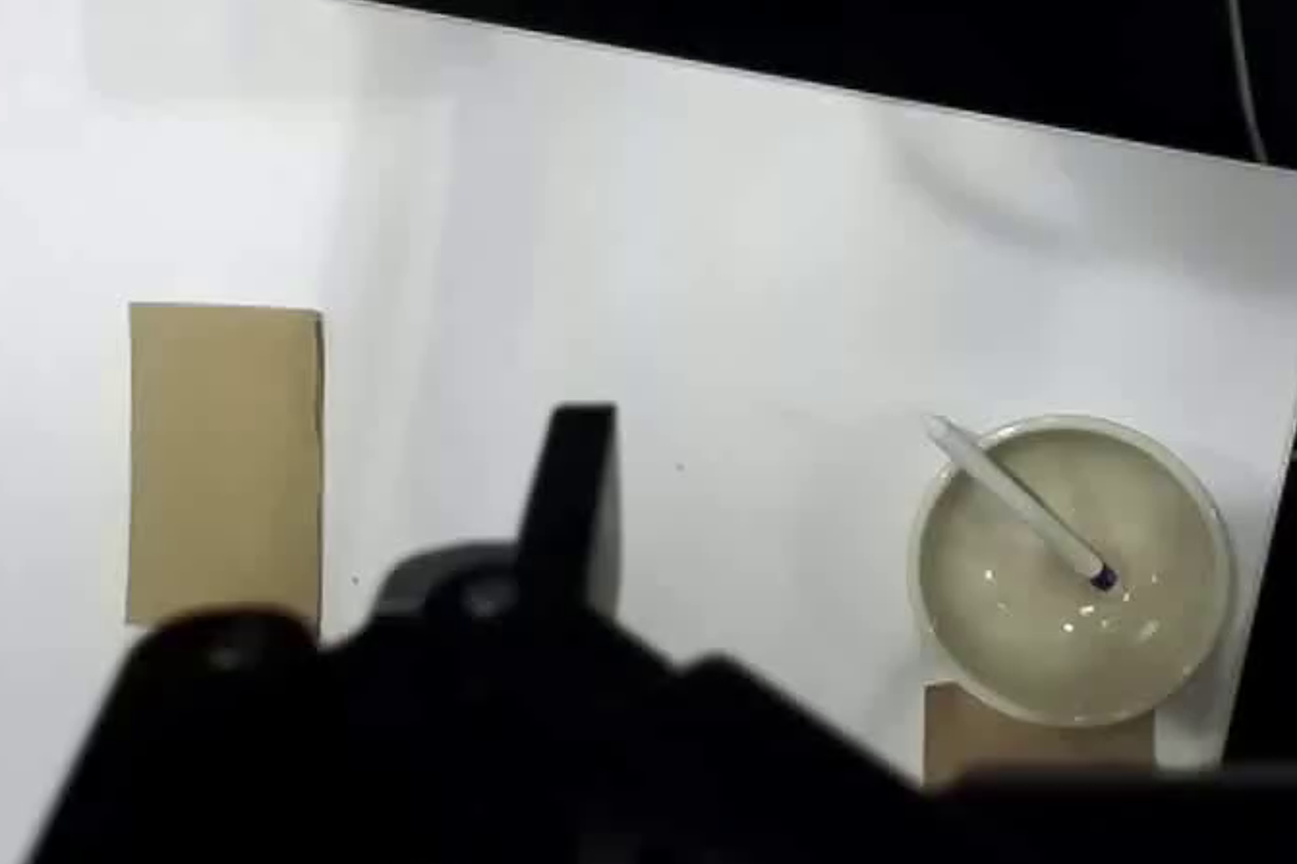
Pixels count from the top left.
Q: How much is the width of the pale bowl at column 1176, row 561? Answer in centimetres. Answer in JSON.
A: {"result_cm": 13.4}
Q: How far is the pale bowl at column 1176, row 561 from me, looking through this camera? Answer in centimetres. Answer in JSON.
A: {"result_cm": 61.2}
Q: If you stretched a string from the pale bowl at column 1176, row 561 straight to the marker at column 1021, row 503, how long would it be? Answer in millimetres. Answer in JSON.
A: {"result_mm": 70}
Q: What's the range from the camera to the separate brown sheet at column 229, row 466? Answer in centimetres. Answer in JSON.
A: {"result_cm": 70.0}
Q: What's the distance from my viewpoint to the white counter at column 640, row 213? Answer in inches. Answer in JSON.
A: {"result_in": 26.3}
